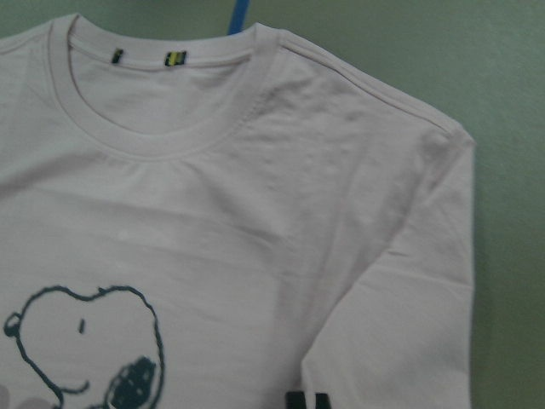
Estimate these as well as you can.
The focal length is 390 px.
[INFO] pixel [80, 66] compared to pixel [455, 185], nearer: Pixel [455, 185]
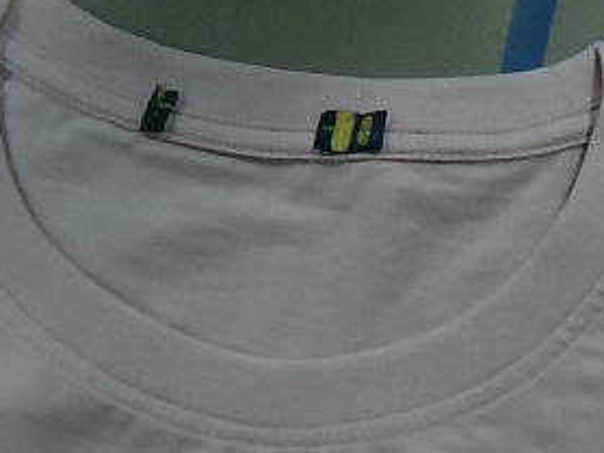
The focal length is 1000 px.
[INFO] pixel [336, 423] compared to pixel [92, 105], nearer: Pixel [336, 423]
